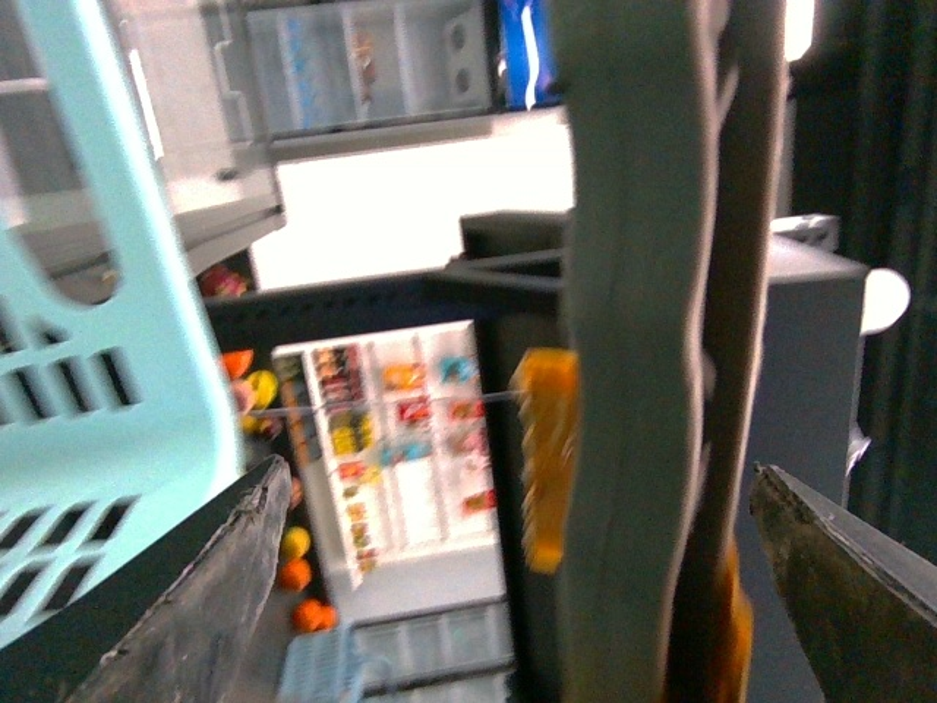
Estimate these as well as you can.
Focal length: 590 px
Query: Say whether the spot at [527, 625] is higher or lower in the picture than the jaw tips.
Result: lower
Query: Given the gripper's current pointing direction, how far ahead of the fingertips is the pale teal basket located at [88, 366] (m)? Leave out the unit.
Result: 0.119
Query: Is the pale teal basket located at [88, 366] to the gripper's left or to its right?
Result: left
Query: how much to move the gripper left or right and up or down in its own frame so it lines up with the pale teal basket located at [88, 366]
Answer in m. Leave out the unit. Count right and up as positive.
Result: (-0.158, -0.048)
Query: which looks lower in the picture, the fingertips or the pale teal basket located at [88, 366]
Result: the fingertips
